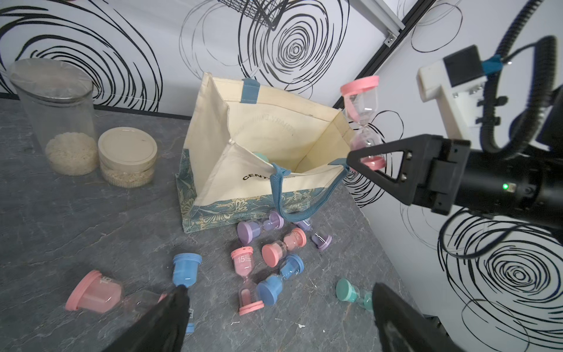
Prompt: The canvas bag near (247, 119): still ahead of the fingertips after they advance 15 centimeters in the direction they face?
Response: yes

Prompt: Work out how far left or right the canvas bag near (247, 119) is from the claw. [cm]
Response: Looks like 6 centimeters to the left.

